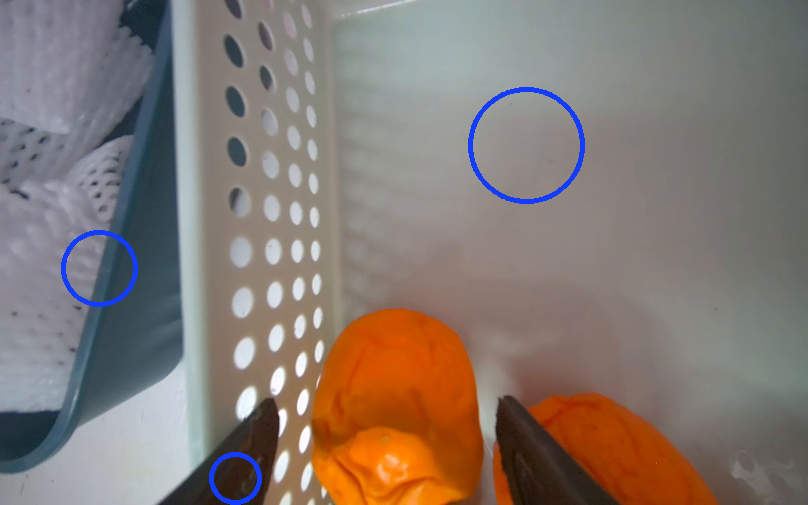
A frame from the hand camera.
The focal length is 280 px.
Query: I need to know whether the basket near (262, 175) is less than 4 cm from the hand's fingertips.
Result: no
